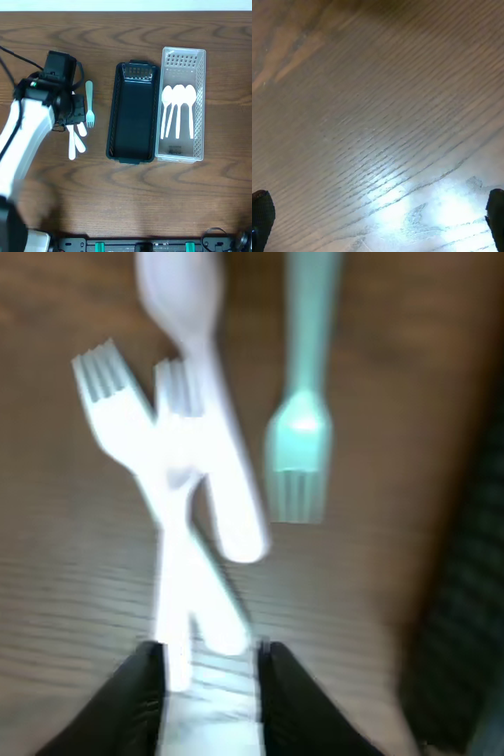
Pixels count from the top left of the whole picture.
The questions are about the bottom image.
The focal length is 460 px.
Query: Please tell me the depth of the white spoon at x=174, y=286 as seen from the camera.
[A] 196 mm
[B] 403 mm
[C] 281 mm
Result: A
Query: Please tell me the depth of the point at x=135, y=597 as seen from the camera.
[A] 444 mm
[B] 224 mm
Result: B
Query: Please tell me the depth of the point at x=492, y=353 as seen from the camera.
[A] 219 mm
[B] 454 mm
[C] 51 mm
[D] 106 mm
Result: A
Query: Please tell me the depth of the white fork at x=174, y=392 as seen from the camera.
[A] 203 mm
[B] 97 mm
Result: A
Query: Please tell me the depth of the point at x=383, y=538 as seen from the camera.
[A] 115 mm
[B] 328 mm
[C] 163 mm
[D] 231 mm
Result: D
